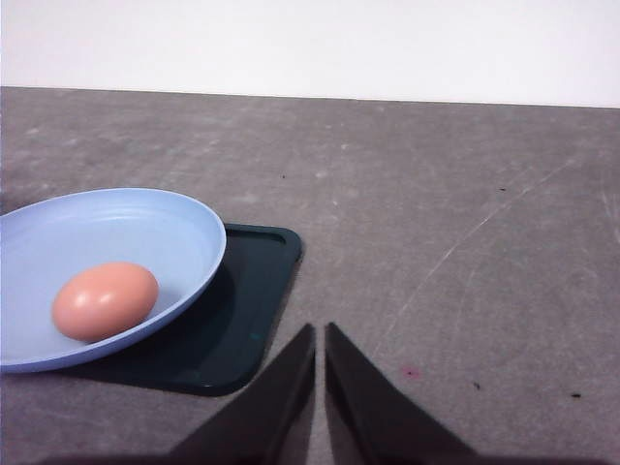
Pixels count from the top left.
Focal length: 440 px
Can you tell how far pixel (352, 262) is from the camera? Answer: 35 cm
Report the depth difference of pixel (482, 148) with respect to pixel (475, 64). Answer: -13 cm
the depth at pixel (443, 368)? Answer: 26 cm
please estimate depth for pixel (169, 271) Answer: 33 cm
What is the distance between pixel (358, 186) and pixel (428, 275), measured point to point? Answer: 15 cm
